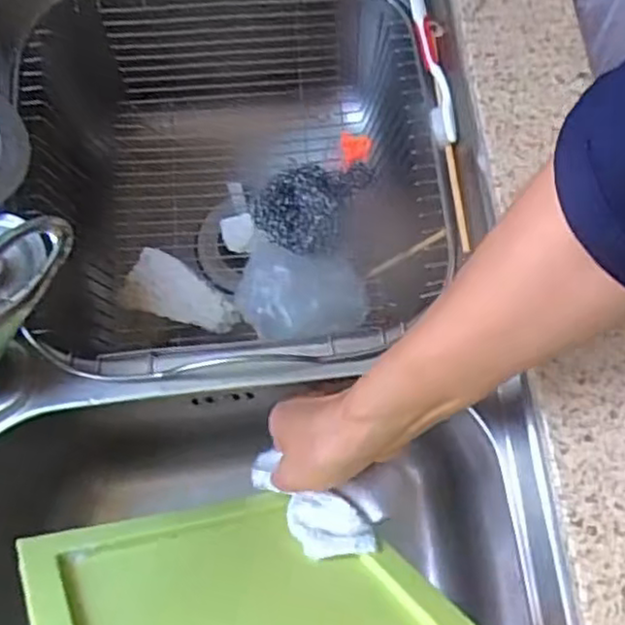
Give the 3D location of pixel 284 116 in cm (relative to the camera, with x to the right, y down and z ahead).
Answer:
(-2.7, -19.1, 68.8)

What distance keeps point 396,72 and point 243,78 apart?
159 mm

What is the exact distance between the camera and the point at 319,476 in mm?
435

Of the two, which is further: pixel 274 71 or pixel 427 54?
pixel 274 71

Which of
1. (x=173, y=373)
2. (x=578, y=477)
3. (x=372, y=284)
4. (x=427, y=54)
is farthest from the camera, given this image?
(x=372, y=284)

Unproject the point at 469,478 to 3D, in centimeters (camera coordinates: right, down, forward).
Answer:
(13.6, 14.5, 59.9)

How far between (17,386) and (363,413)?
247mm

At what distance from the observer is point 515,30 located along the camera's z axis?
52.9 cm

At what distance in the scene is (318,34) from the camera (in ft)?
2.08

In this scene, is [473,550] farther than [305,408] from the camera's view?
Yes

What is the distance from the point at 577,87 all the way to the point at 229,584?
1.398 feet

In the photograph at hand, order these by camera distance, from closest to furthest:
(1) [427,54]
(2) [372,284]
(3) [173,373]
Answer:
1. (3) [173,373]
2. (1) [427,54]
3. (2) [372,284]

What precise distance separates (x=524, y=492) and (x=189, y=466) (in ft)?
0.98

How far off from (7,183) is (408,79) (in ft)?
1.04

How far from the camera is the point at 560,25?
528 mm

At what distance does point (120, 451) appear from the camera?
0.61m

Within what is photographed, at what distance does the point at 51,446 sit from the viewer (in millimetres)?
595

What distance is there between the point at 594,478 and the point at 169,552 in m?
0.28

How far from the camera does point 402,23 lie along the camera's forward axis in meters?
0.58

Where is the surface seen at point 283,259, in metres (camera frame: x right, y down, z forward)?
(-0.022, -0.041, 0.550)

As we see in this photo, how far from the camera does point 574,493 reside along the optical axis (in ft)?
1.37

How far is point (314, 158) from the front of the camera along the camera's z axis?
67.7 cm
